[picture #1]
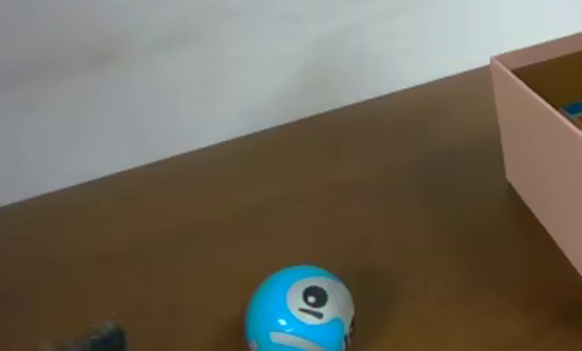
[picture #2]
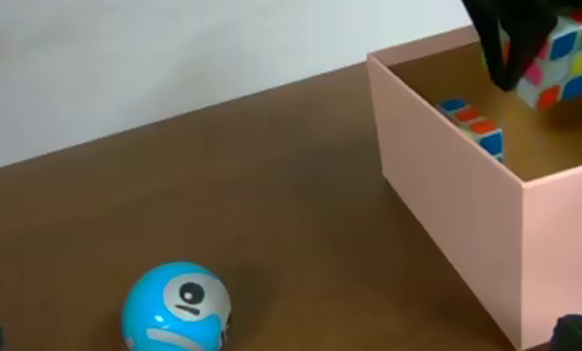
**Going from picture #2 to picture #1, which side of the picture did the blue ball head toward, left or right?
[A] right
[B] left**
A

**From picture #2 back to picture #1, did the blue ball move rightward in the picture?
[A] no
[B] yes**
B

